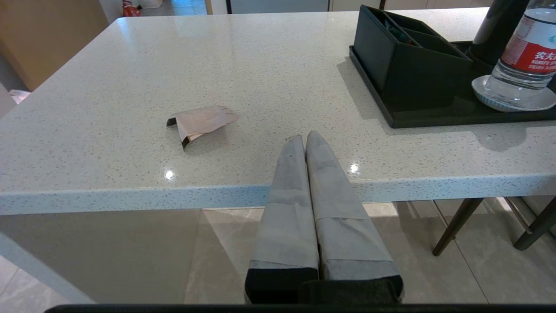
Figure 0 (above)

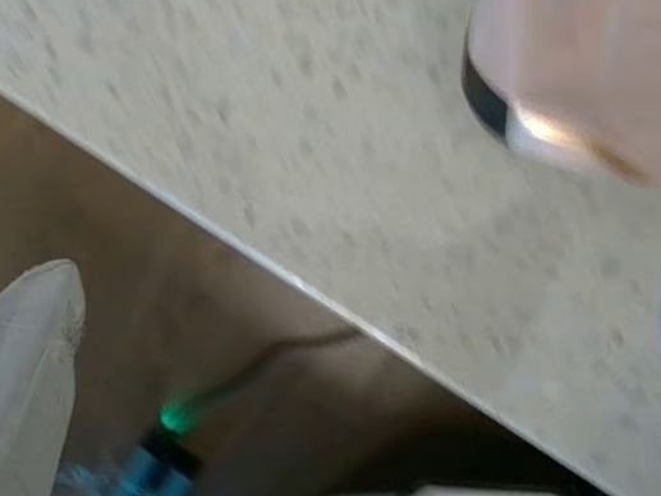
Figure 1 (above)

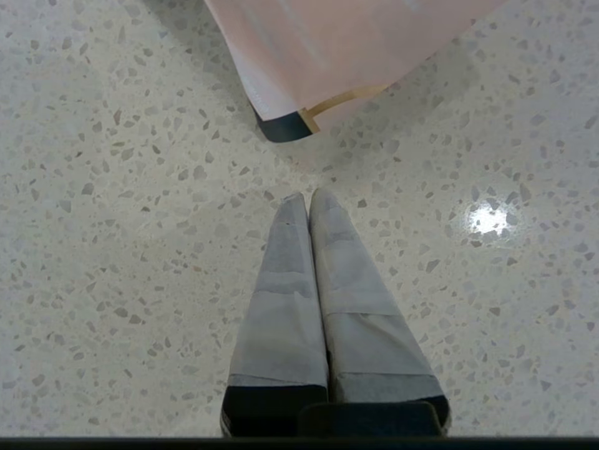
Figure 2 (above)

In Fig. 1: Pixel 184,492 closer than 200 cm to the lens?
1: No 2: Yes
2
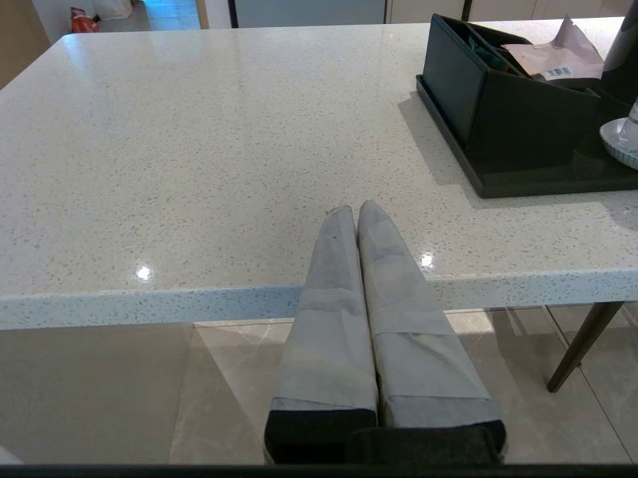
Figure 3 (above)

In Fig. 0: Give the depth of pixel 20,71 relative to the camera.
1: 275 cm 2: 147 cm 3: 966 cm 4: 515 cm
2
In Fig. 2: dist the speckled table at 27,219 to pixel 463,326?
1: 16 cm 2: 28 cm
1
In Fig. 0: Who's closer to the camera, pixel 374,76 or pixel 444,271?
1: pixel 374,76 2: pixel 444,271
1
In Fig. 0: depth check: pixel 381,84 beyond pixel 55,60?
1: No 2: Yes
1
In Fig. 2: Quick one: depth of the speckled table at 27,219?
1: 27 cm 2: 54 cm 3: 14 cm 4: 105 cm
3
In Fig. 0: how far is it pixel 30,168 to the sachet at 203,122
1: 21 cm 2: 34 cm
1
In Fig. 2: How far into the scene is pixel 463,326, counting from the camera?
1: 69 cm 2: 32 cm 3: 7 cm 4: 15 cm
4
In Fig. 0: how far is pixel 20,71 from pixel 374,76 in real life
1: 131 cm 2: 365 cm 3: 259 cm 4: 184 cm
4
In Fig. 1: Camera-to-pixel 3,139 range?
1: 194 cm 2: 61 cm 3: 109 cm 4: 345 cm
3
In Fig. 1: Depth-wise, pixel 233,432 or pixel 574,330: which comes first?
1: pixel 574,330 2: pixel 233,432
1
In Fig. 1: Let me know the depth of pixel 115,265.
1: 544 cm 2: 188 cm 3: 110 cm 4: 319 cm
3
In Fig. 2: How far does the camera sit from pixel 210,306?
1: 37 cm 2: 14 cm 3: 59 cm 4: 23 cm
2
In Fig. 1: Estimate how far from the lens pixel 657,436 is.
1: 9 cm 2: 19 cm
2
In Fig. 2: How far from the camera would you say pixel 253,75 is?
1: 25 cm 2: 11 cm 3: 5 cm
2
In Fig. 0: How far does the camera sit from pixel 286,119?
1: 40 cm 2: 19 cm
1
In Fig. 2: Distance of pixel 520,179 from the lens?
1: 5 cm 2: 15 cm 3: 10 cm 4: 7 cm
2
